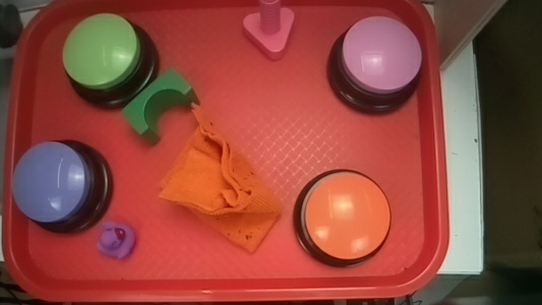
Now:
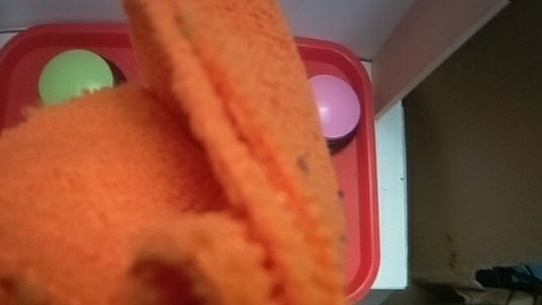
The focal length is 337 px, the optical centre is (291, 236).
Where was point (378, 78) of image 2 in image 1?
[443, 22]
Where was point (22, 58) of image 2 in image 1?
[51, 32]
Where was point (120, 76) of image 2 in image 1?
[145, 38]
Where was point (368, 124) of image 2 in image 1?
[432, 75]
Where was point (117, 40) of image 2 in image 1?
[145, 3]
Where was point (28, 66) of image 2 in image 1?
[57, 40]
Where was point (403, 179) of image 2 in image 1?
[477, 141]
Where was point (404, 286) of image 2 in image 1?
[479, 270]
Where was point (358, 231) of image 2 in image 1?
[422, 204]
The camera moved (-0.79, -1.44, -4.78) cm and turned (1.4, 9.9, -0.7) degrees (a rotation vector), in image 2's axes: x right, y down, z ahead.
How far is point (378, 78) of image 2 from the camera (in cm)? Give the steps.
In image 1: (443, 22)
Lens distortion: too large to triangulate
Depth ~ 36.5 cm
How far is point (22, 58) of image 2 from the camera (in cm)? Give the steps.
In image 1: (51, 32)
Lens distortion: too large to triangulate
Depth ~ 30.2 cm
